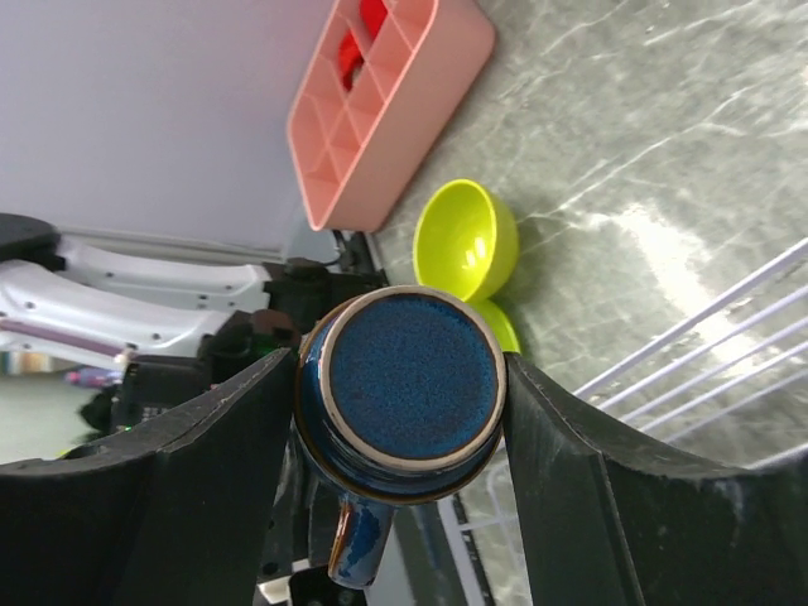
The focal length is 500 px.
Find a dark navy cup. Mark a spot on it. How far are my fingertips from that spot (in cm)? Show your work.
Where the fingertips would meet: pixel (395, 361), depth ≈ 14.9 cm
Dark navy cup: pixel (402, 371), depth ≈ 13.0 cm
Forward = object depth - fingertip depth = 13.0 - 14.9 = -1.9 cm
Right of the fingertips ≈ 0.2 cm
Down from the fingertips ≈ 0.0 cm
Straight-line distance = √(forward² + right² + down²) = √((-1.9)² + 0.2² + 0.0²) = 1.9 cm
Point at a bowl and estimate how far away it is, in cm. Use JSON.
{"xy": [467, 239], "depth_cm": 47.0}
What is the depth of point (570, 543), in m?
0.082
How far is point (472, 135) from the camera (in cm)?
51.4
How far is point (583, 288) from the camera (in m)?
0.387
